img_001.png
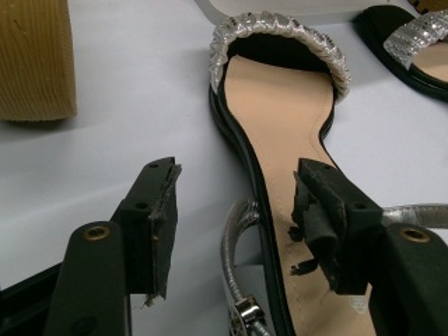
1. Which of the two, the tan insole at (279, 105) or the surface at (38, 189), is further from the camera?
tan insole at (279, 105)
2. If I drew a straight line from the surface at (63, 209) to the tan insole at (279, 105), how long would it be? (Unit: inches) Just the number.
5.2
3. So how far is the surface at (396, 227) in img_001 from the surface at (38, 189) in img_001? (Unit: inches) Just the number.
5.5
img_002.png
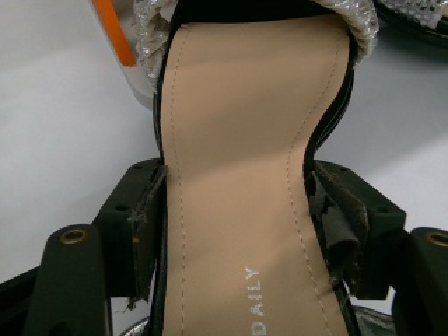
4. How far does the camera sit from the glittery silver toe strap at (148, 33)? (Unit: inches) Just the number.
4.3
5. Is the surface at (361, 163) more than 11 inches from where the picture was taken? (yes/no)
no
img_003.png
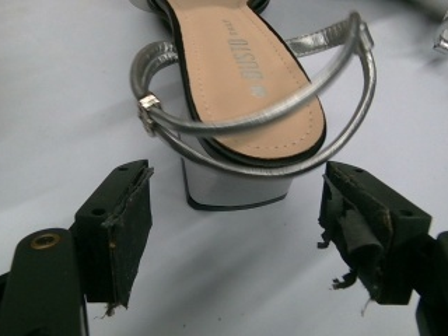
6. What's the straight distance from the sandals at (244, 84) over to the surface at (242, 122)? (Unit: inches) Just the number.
0.9
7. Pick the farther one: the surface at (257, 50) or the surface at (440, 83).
surface at (440, 83)
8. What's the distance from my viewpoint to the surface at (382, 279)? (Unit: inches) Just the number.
2.8
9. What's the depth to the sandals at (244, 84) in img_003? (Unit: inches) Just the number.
4.8
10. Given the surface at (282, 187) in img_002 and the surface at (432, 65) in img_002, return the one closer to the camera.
surface at (282, 187) in img_002
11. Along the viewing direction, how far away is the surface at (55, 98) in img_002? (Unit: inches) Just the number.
6.4
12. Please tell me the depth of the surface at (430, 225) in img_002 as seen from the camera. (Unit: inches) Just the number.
5.8
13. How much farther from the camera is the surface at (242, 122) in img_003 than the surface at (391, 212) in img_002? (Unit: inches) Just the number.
1.4
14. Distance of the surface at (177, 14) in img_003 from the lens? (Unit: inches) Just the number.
5.8
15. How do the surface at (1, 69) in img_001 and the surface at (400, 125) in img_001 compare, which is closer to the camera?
surface at (1, 69) in img_001
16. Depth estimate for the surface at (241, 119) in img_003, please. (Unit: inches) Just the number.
4.2
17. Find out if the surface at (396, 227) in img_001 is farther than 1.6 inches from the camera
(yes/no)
yes
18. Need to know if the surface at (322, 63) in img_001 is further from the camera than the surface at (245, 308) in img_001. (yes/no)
yes
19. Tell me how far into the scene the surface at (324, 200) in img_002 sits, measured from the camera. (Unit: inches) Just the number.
3.5
